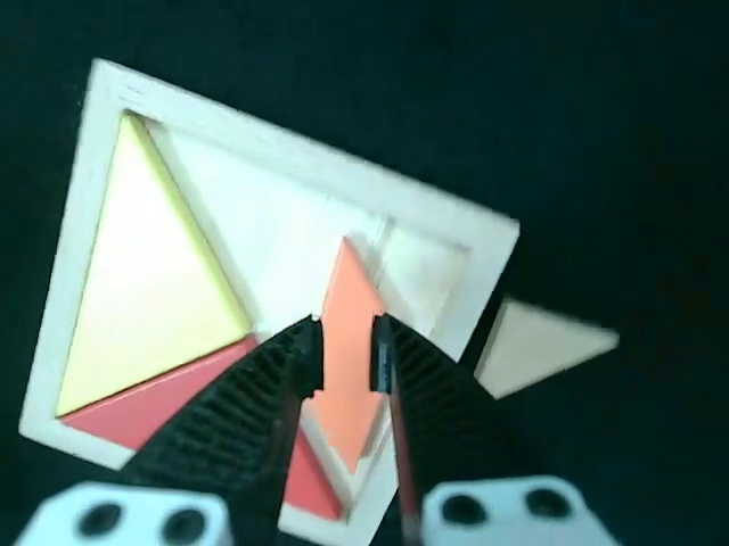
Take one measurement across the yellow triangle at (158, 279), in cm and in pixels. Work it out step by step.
Actual size ≈ 4.2 cm
Opposite edges: (89, 264), (235, 297)
Apparent size = √((235 − 89)² + (297 − 264)²) = 150 px
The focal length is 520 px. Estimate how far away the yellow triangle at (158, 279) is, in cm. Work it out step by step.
Distance = focal length × actual size / apparent size = 520 × 4.2 / 150 = 14.6 cm
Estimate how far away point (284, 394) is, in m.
0.101
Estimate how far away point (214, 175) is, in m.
0.145
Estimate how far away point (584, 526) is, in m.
0.070
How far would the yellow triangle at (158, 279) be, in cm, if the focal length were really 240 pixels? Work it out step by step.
Distance = focal length × actual size / apparent size = 240 × 4.2 / 150 = 6.7 cm
